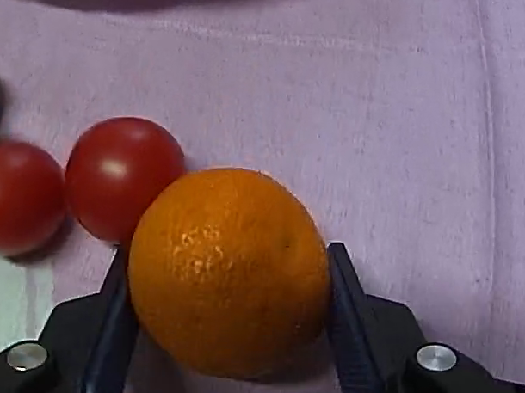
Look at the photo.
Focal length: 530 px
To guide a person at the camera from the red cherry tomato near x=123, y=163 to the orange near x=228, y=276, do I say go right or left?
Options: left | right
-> right
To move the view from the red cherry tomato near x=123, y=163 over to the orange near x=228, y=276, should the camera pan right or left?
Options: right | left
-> right
